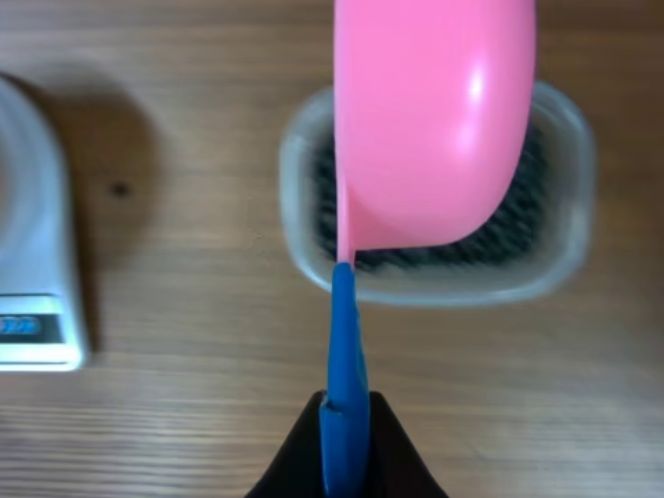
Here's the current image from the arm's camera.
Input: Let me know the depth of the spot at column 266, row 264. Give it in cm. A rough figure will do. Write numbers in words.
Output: thirty-three centimetres
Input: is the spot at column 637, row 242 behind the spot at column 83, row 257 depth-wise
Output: no
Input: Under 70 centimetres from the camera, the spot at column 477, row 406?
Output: yes
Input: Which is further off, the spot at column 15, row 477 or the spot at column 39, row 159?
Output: the spot at column 15, row 477
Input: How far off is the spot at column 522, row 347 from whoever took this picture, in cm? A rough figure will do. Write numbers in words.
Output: thirty-one centimetres
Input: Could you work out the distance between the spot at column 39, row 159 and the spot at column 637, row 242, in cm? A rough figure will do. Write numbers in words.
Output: forty-one centimetres
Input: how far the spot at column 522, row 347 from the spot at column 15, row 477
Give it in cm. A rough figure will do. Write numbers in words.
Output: forty-two centimetres
